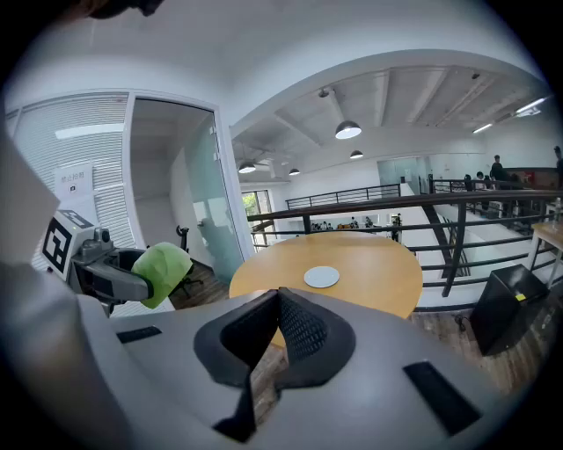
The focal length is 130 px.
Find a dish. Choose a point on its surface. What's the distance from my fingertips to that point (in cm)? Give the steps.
Where the fingertips would meet: at (272, 284), depth ~ 10.7 cm
Dish: at (321, 276), depth ~ 55.9 cm
Ahead = object depth - fingertip depth = 55.9 - 10.7 = 45.2 cm
Right of the fingertips ~ 18.9 cm
Down from the fingertips ~ 19.1 cm
Total distance = sqrt(ahead**2 + right**2 + down**2) = sqrt(45.2**2 + 18.9**2 + 19.1**2) = 52.6 cm
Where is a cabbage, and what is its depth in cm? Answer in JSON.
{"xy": [162, 271], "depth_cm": 11.8}
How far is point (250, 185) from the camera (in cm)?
563.0
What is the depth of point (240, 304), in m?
0.08
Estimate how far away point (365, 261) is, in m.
0.59
